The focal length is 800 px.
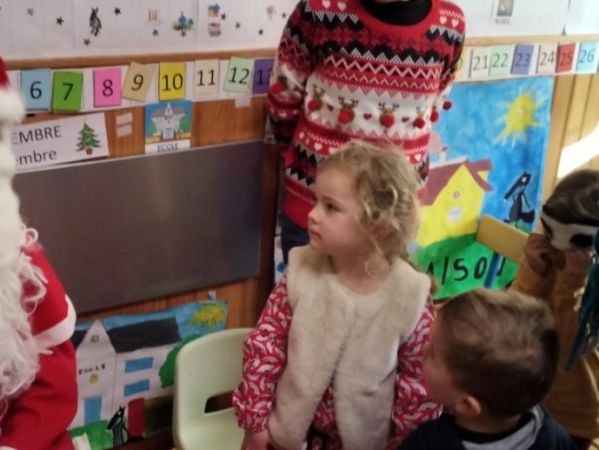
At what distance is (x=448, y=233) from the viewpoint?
241cm

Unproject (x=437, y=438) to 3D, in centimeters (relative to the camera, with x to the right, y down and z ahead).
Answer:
(21, 33, 125)

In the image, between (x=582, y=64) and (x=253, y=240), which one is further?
(x=582, y=64)

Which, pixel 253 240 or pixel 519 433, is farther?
pixel 253 240

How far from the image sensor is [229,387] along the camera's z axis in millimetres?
1976

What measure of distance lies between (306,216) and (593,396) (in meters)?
0.75

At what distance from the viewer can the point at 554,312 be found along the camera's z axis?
1783 millimetres

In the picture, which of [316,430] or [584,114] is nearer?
[316,430]

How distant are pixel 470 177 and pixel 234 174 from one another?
2.64ft

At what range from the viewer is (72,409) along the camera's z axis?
1.41 metres

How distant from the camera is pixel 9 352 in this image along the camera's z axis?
1249mm

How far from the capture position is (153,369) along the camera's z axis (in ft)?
6.57

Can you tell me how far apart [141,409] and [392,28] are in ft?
3.68

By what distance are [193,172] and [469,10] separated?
2.95ft

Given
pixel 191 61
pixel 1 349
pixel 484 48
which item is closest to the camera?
pixel 1 349

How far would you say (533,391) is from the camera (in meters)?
1.22

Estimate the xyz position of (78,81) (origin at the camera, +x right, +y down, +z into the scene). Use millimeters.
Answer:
(-461, -300, 1644)

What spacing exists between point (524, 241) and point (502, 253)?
0.13 metres

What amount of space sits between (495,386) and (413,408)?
278mm

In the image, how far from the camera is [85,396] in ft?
6.29

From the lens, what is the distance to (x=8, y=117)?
117 cm

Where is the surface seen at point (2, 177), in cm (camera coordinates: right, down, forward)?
(-45, -7, 119)

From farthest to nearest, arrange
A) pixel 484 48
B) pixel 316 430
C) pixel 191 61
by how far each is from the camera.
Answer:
pixel 484 48
pixel 191 61
pixel 316 430
